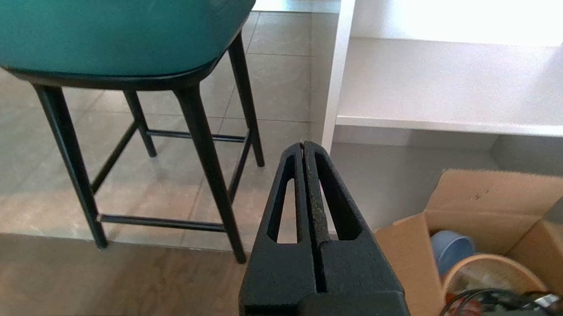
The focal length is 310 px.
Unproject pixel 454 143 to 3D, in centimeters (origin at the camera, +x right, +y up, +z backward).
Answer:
(54.7, 4.7, -96.8)

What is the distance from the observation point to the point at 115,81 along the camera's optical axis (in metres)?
0.458

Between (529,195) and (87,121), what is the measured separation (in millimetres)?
1488

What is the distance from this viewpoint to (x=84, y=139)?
118.4 cm

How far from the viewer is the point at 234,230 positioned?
0.747m

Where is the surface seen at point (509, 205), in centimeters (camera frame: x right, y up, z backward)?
(48.1, -10.2, -64.5)

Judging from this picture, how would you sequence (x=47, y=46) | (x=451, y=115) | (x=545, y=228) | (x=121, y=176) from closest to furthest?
1. (x=47, y=46)
2. (x=451, y=115)
3. (x=545, y=228)
4. (x=121, y=176)

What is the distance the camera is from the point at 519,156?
33.40 inches

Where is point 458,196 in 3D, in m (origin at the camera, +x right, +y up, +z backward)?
(0.370, -0.080, -0.640)

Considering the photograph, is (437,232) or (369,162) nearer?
(437,232)

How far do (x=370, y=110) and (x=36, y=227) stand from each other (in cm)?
100.4

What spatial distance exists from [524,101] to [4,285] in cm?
125.8

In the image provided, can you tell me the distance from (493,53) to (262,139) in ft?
2.527

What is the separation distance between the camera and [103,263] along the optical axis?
32.31 inches

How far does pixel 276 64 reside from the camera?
1.628 metres

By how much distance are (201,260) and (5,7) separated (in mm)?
665

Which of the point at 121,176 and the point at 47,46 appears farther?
the point at 121,176

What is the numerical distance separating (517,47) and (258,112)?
0.894 meters

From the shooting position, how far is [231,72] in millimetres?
1554

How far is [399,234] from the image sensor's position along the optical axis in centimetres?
68.2

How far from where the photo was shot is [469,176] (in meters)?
0.597

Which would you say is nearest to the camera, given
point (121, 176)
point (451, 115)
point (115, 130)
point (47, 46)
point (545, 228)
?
point (47, 46)

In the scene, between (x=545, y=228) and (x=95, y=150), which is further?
(x=95, y=150)
